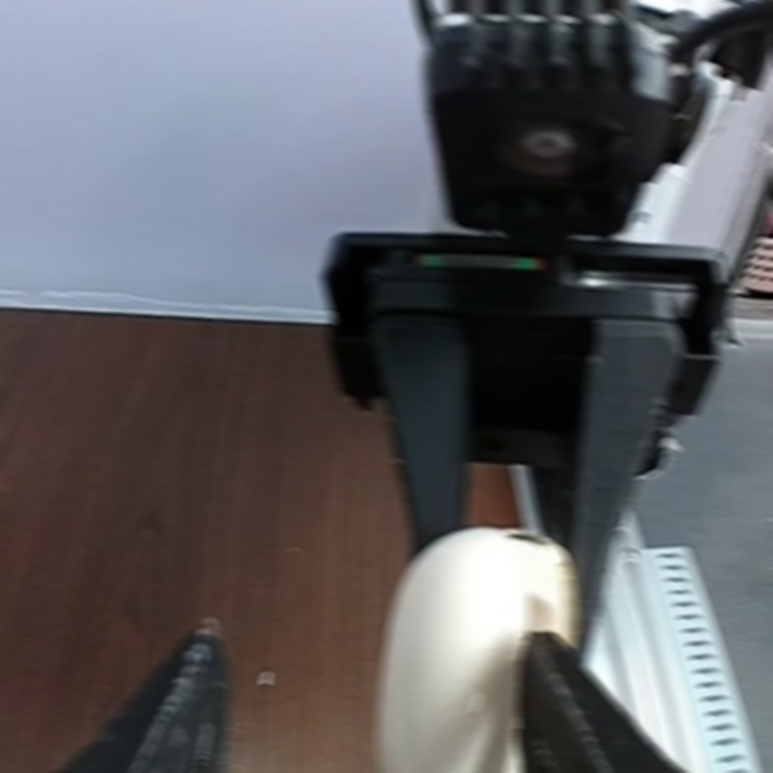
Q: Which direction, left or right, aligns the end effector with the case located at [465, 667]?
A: That's right.
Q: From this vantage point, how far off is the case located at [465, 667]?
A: Roughly 0.091 m from the viewpoint.
